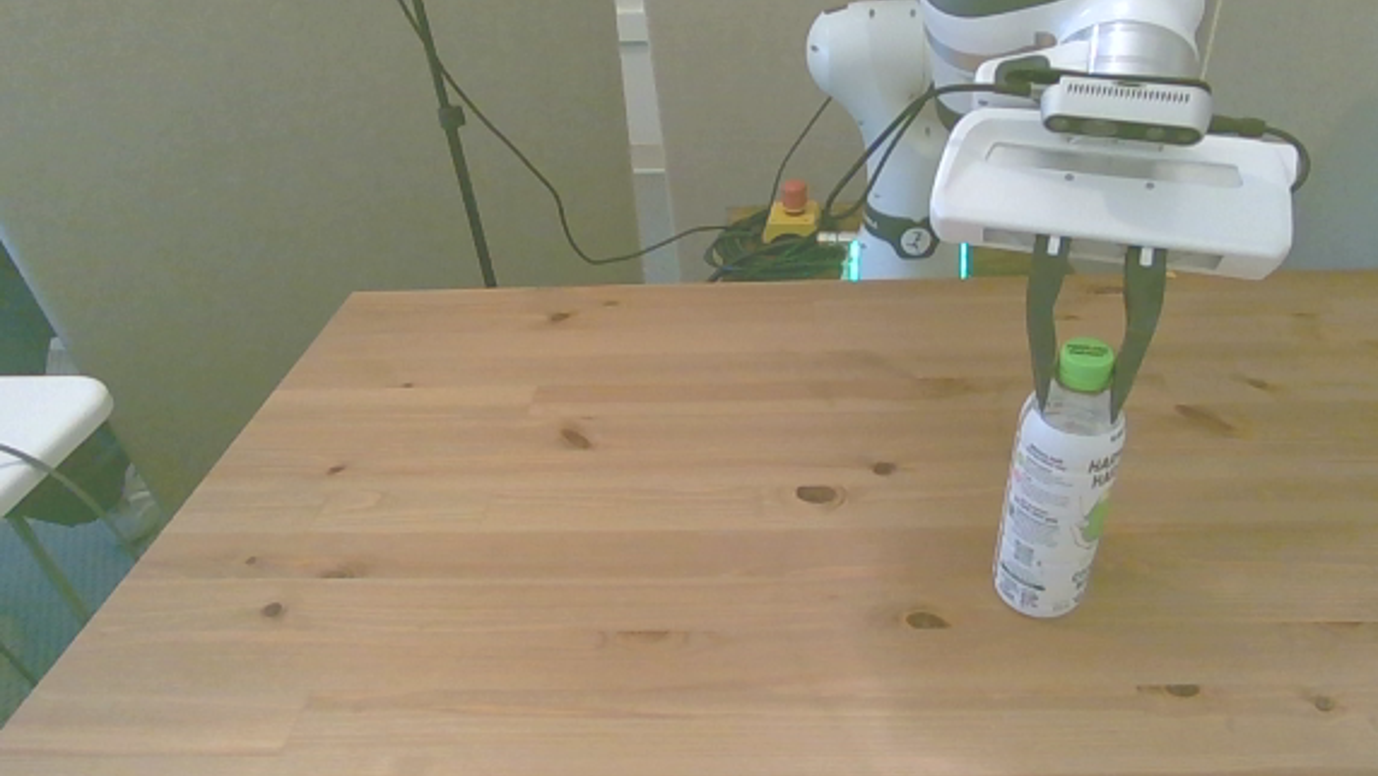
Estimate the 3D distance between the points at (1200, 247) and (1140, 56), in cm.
11.4
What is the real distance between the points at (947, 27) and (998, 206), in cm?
13.0
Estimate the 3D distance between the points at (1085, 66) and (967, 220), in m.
0.110
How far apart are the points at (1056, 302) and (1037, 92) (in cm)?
12.5
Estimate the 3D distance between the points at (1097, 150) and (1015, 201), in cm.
5.7
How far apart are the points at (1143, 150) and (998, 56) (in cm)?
11.8
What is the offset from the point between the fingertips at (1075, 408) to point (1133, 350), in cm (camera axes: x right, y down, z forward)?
2.9, -3.2, -0.7
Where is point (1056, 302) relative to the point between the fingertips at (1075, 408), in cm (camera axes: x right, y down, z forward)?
-0.7, -5.9, 1.0
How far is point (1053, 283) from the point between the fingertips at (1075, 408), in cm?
7.2
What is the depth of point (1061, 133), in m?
0.555
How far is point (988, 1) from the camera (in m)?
0.572
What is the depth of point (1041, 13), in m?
0.571
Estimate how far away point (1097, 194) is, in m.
0.540
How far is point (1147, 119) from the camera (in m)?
0.541
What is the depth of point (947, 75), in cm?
64.4
